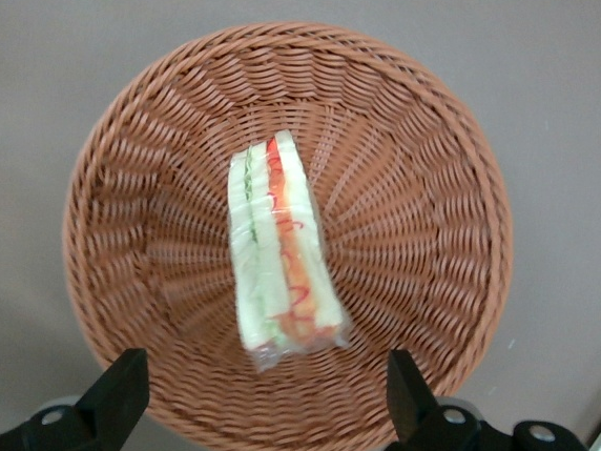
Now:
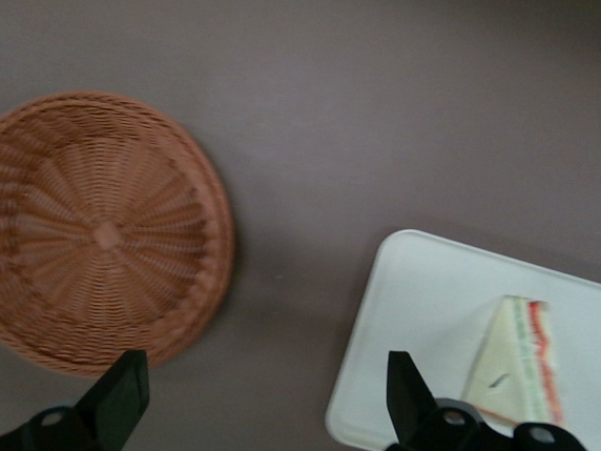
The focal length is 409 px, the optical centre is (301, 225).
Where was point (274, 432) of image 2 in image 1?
out of view
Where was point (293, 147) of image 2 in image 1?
[582, 166]
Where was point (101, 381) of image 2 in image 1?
on the gripper
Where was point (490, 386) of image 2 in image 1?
out of view
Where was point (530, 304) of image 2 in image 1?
out of view
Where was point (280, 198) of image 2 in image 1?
[543, 235]
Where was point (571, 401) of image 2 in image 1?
out of view
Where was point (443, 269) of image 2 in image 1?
out of view
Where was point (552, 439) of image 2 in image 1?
on the gripper
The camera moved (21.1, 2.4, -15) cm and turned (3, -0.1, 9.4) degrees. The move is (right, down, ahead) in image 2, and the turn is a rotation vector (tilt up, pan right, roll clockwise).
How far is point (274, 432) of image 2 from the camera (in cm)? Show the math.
Same point in image 1: out of view, so can't triangulate
Depth ≈ 48.9 cm
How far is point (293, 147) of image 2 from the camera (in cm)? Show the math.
Same point in image 1: (582, 166)
Lens distortion: small
With the camera's turn undone = (582, 166) rotated by (-3, 0.1, -9.4) degrees = (569, 143)
Parallax in x = 569 − 293 = 276 px
Pixels from centre = 569 − 301 = 268 px
Depth = (focal length × move right − pixels from centre × move ahead) / parallax = (409 × 21.1 − 268 × (-15)) / 276 = (8629.9 − (-4020)) / 276 = 12649.9 / 276 = 45.8 cm
